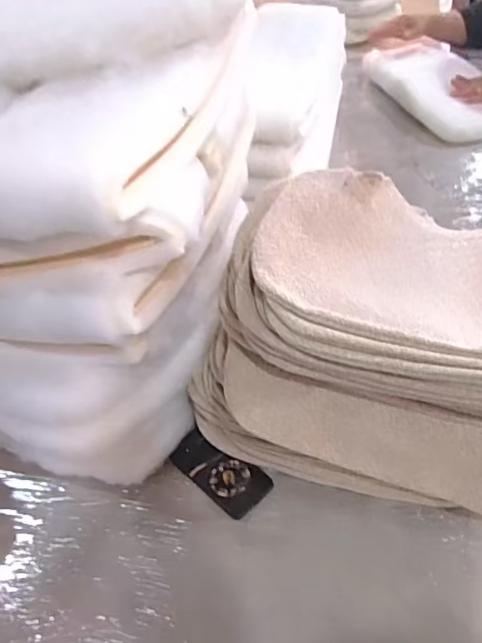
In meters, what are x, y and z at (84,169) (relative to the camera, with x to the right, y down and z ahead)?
(-0.122, -0.115, 0.479)

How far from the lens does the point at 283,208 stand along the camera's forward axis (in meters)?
0.56

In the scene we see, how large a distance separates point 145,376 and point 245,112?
379 millimetres

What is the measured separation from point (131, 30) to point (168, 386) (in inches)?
15.09

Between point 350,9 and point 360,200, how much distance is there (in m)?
1.90

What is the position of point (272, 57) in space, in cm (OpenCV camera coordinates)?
(8.3, -51.4, 116.9)

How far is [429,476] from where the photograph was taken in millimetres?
525

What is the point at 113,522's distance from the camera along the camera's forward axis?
26.84 inches

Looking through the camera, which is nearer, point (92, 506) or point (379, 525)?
point (379, 525)

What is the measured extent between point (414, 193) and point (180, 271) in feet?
2.31

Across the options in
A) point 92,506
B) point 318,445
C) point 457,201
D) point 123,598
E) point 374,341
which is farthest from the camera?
point 457,201

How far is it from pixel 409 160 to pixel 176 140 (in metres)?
0.78

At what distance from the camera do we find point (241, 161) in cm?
78.4

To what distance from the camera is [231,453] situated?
28.55 inches

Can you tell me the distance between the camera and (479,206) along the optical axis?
42.16 inches

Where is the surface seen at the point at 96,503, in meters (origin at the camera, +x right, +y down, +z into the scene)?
(-0.206, 0.264, 0.708)

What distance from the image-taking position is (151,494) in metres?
0.71

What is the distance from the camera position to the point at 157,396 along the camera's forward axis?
0.68 m

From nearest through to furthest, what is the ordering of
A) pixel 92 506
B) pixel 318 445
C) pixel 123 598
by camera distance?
pixel 318 445
pixel 123 598
pixel 92 506

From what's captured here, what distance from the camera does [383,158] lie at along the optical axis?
1.23 meters

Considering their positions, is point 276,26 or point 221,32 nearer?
point 221,32

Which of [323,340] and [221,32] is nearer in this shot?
[323,340]

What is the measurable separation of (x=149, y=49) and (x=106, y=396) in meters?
0.38
